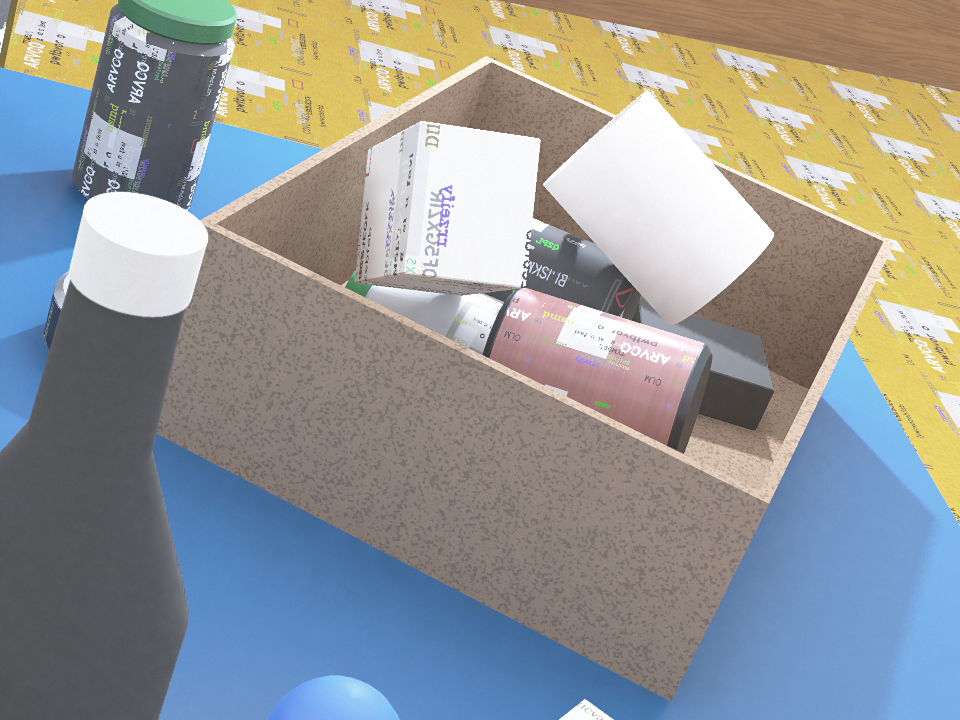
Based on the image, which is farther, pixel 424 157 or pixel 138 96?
pixel 138 96

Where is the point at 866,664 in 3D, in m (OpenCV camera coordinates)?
(0.204, 0.161, 0.912)

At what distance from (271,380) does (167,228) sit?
433 millimetres

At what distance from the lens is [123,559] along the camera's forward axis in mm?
439

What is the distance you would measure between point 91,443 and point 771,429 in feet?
2.405

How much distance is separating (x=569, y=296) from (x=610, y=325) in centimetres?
12.7

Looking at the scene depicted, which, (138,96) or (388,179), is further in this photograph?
(138,96)

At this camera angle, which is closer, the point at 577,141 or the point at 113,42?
the point at 113,42

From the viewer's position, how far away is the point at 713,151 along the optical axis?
3857mm

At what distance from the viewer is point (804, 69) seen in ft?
15.341

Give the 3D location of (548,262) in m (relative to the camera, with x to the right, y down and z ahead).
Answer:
(0.041, -0.058, 1.026)

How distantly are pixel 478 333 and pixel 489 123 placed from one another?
26.2cm

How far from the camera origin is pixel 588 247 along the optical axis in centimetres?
103.7

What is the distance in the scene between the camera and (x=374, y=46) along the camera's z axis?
3724 mm

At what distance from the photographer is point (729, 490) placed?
779 mm

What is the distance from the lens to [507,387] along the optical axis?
0.800 metres

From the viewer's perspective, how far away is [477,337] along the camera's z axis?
96.8 cm
